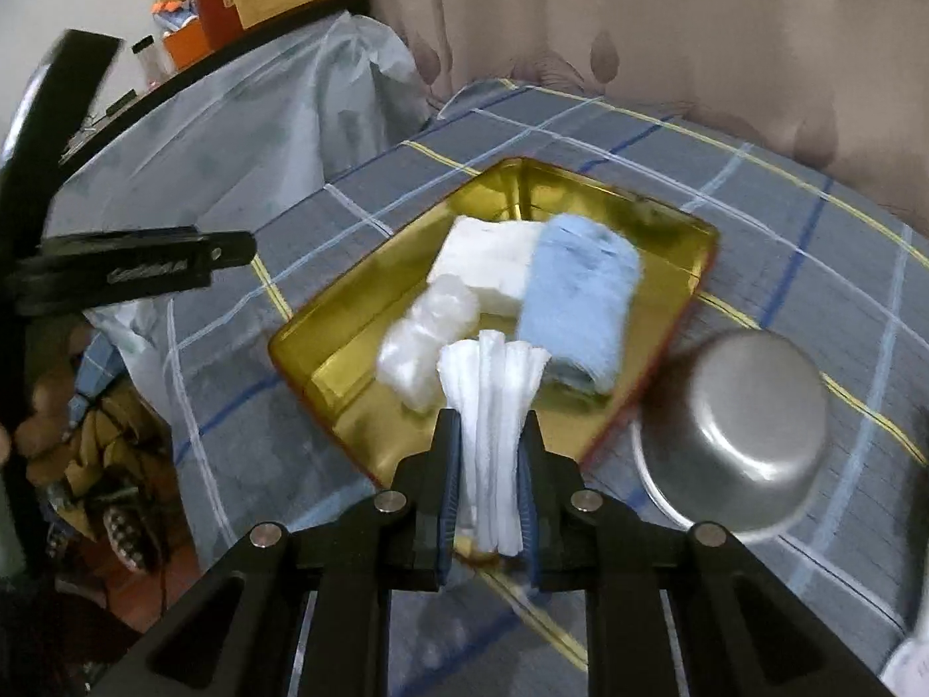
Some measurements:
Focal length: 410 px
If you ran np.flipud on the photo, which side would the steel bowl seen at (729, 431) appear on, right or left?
Right.

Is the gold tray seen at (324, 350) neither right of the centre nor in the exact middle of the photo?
Yes.

